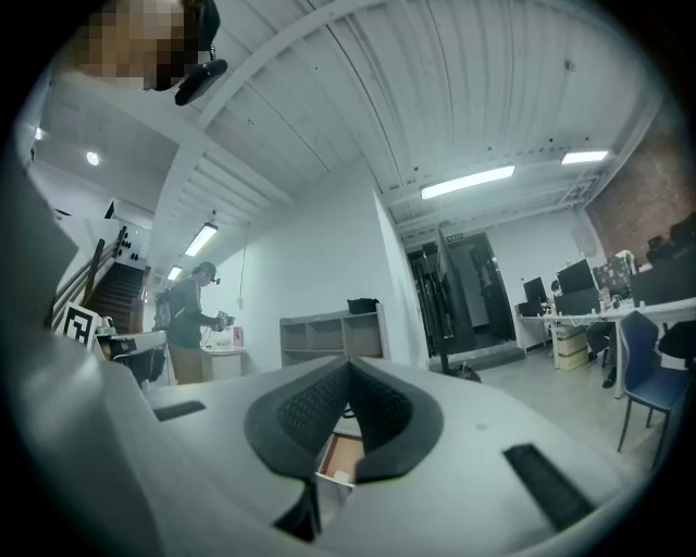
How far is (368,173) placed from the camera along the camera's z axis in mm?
1460

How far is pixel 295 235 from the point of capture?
1.662 metres

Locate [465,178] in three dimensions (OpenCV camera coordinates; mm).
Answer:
(1215, -978, 1346)

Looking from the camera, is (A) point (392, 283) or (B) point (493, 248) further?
(B) point (493, 248)

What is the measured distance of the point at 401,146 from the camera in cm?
143.6

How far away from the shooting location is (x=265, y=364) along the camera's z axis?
1.471 metres

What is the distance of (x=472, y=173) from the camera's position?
1.293 metres

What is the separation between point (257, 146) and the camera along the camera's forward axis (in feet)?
4.094

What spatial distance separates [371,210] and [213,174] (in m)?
1.844

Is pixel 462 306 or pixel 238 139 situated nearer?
pixel 462 306

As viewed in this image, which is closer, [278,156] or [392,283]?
[392,283]

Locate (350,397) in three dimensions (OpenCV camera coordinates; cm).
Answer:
(0.1, 8.7, 9.8)

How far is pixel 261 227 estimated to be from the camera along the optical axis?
205.7 centimetres

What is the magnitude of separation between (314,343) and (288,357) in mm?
329

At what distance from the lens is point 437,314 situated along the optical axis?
1221 millimetres

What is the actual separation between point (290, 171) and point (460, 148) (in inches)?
77.66

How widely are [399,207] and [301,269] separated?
182.9 centimetres

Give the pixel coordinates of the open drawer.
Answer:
(337,460)
